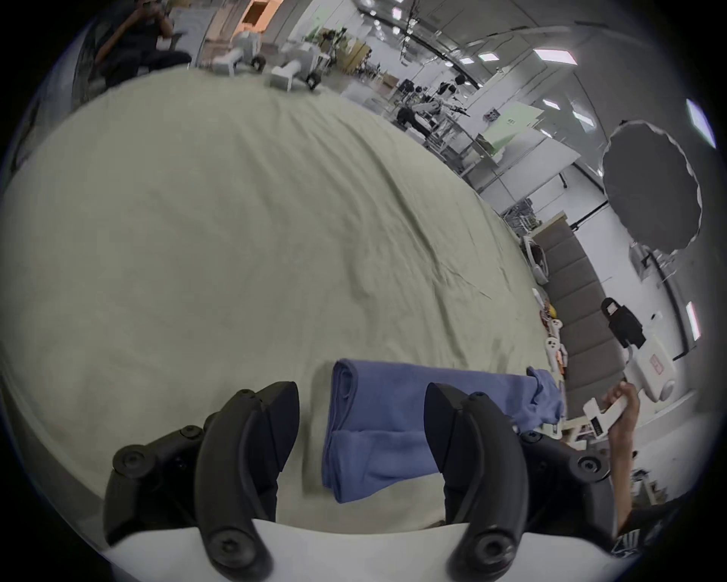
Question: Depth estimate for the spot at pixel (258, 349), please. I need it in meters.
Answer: Its depth is about 0.137 meters.

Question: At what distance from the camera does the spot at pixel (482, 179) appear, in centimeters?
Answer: Its depth is about 315.6 centimeters.

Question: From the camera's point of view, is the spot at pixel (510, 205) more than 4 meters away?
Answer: No.

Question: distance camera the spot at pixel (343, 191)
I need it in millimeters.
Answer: Roughly 278 millimeters from the viewpoint.

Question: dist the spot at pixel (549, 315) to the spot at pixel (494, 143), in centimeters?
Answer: That's roughly 356.0 centimeters.

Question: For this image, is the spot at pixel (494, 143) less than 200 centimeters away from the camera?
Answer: No.

